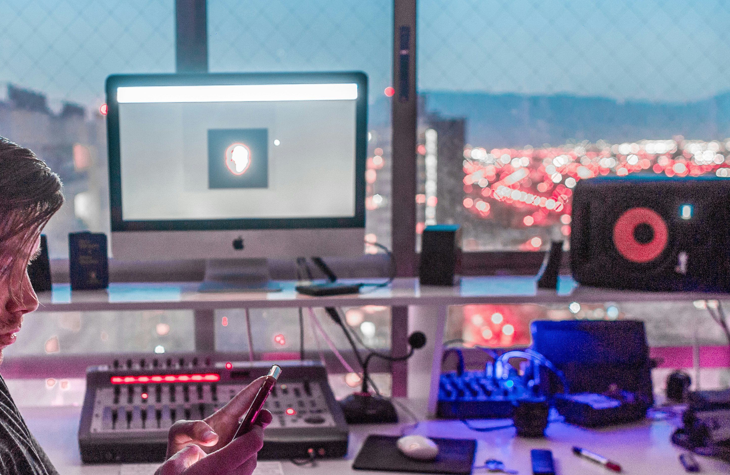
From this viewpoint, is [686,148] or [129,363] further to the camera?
[686,148]

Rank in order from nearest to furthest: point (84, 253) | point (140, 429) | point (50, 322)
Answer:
1. point (140, 429)
2. point (84, 253)
3. point (50, 322)

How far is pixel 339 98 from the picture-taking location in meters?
2.07

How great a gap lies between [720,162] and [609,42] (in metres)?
0.42

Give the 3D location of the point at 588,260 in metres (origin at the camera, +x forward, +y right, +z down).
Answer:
(2.10, 0.46, 0.05)

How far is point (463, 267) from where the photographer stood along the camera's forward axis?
8.25 ft

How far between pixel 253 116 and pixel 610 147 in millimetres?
995

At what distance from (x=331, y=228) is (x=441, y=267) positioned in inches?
9.9

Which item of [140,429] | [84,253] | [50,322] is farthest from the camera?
[50,322]

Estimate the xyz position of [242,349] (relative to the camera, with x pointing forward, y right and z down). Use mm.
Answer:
(2463, -318, 292)

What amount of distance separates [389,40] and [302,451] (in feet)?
3.82

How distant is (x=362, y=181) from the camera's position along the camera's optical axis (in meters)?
2.09

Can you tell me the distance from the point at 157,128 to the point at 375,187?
2.15 feet

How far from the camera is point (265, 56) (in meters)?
2.42

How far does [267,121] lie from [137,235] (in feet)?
1.21

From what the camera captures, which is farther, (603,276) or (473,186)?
(473,186)

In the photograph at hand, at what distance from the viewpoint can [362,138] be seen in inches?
82.0

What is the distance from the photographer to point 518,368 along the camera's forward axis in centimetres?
215

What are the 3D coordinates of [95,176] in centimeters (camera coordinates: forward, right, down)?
(234, -67, -15)

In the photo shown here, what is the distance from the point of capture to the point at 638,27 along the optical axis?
254 cm

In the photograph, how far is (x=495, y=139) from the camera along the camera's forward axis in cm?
251

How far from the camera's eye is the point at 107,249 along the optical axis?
6.76 ft

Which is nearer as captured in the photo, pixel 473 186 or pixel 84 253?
pixel 84 253
